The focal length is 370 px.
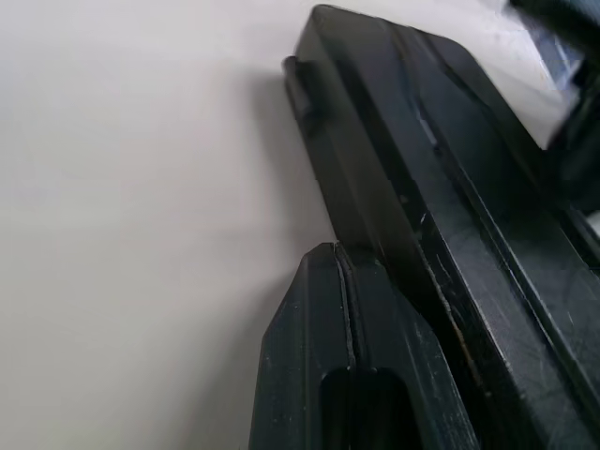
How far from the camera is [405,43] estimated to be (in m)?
0.129

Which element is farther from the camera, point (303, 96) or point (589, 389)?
point (303, 96)

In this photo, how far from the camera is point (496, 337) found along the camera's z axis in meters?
0.069

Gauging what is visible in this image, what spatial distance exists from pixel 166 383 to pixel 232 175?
2.30 inches

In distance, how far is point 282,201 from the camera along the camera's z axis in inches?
4.39

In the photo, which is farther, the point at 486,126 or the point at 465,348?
the point at 486,126

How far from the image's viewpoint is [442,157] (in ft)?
0.322

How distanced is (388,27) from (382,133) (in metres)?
0.060

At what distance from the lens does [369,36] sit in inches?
4.91

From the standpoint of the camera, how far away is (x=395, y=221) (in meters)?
0.086

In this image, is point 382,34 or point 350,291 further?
point 382,34

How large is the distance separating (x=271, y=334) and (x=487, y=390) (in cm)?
4.0

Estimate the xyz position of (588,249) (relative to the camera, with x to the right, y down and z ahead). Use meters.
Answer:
(0.072, 0.006, 0.091)

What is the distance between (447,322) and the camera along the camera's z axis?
0.072 meters

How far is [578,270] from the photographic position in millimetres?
85

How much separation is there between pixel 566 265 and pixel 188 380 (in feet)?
0.290

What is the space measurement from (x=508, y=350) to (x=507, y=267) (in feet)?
0.063

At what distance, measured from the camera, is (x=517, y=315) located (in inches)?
2.86

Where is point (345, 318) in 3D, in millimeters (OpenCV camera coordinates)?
(8, 16, 64)

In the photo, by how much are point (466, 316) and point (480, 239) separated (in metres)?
0.020

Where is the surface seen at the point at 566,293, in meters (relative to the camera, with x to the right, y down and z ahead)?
(0.058, 0.014, 0.079)
